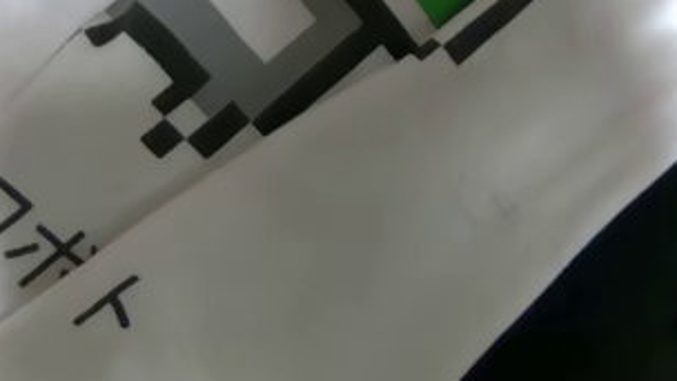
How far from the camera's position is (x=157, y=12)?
146 millimetres

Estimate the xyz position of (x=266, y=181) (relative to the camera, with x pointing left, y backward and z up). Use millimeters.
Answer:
(14, -151, 2)

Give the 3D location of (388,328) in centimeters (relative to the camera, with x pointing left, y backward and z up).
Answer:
(-1.1, -15.5, -3.0)

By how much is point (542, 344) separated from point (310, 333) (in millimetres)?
54

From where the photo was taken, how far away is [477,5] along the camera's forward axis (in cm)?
16.1

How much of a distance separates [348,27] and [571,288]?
0.078 meters

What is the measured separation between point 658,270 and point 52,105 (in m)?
0.139

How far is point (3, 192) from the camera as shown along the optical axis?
14.0 centimetres

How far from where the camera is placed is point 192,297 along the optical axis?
0.146 m

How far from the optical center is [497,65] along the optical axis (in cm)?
16.2

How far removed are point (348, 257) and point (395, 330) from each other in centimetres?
1.9

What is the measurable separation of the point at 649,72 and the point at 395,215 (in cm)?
7.3

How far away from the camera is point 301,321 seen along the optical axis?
0.495 ft

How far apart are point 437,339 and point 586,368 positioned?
0.128 ft

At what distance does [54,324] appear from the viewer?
140 mm

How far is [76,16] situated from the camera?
0.471 feet

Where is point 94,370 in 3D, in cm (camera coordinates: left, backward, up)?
(4.6, -14.1, -3.5)

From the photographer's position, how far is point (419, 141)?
0.158 metres

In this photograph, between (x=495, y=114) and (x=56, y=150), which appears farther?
(x=495, y=114)
